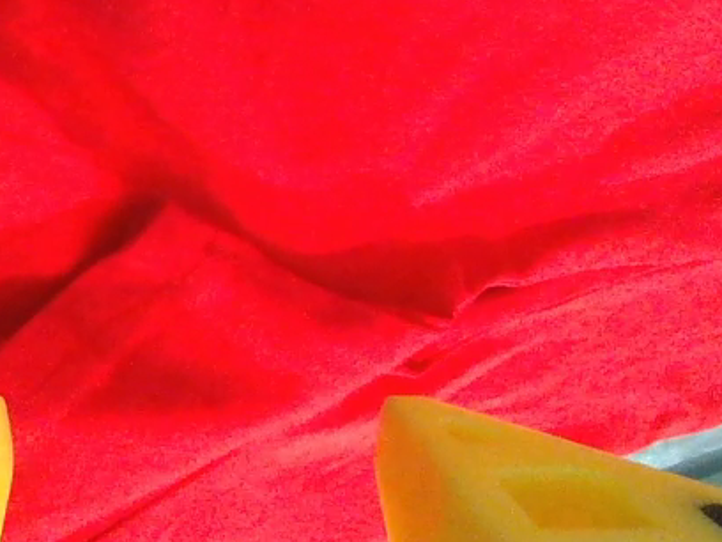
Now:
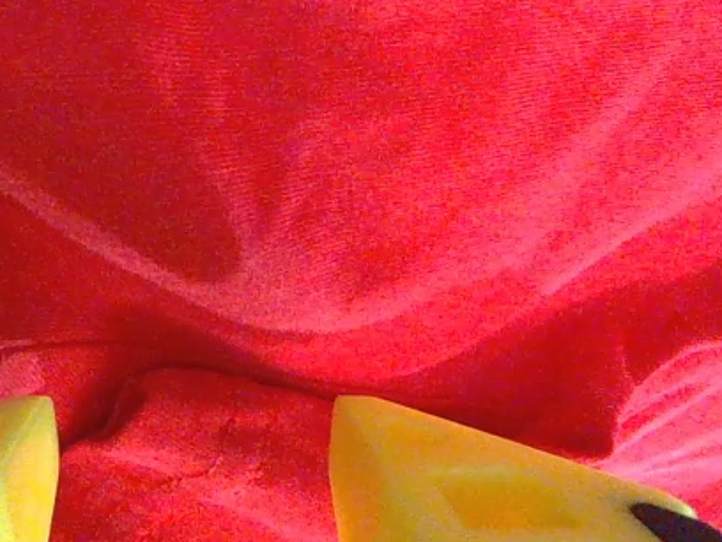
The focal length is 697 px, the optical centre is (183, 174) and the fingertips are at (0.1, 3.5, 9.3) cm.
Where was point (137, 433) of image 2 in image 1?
[149, 250]
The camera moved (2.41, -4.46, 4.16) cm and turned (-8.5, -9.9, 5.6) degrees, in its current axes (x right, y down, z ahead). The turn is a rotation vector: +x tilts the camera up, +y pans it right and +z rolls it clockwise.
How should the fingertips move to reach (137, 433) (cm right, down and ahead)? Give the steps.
Same point in image 1: (149, 250)
Lens distortion: small
With the camera's turn undone = (149, 250) rotated by (8.5, 9.9, -5.6) degrees = (272, 143)
Shift in y = 143 − 433 = -290 px
Pixels from centre = 143 − 174 = -31 px
Depth = (focal length × move down − pixels from centre × move ahead) ÷ shift = (697 × (-4.46) − (-31) × 4.16) ÷ (-290) = (-3108.62 − (-128.96)) ÷ (-290) = -2979.66 ÷ (-290) = 10.3 cm
Right of the camera = (x − centre x) × depth ÷ focal length = (137 − 183) × 10.3 ÷ 697 = -0.7 cm
Down from the camera = (y − centre y) × depth ÷ focal length = (433 − 174) × 10.3 ÷ 697 = 3.8 cm
From the fingertips = (right, down, depth) − fingertips = (-0.7, 3.8, 10.3) − (0.1, 3.5, 9.3) = (-0.8, 0.3, 1.0) cm
Would the fingertips close on that exact spot? maybe
